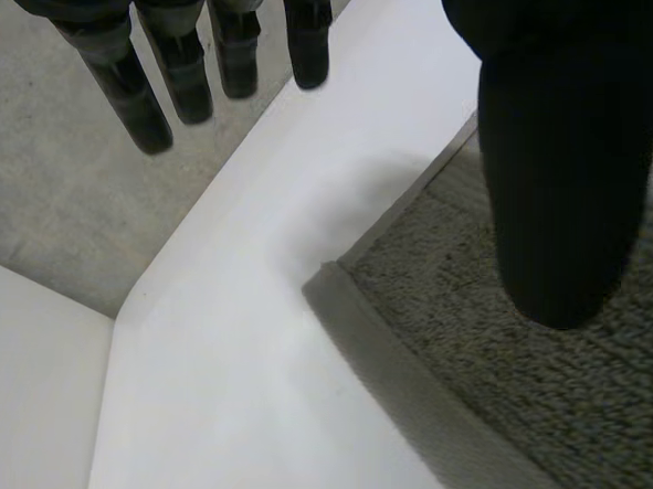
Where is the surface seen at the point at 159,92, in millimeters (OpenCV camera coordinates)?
(-206, -188, 530)

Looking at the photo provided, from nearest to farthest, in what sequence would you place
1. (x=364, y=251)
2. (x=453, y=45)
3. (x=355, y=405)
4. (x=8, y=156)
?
(x=355, y=405)
(x=364, y=251)
(x=453, y=45)
(x=8, y=156)

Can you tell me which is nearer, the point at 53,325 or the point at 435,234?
the point at 435,234

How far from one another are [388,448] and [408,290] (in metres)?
0.060

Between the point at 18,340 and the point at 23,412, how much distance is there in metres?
0.100

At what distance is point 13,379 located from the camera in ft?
1.294

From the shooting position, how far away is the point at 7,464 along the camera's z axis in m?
0.321

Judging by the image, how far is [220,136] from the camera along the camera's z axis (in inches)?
22.71

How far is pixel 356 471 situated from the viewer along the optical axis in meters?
0.141

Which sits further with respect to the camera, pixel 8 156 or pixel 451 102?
pixel 8 156

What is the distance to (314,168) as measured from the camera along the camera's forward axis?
1.037 ft

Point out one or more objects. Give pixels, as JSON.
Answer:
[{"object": "towel", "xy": [497, 395]}]

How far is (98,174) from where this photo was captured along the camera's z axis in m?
0.541

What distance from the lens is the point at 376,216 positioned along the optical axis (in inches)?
8.62

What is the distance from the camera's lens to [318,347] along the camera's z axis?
0.193 metres

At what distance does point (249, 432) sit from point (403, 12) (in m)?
0.346

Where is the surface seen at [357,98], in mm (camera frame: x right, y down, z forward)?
(24, -111, 331)

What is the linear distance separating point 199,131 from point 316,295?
423 millimetres
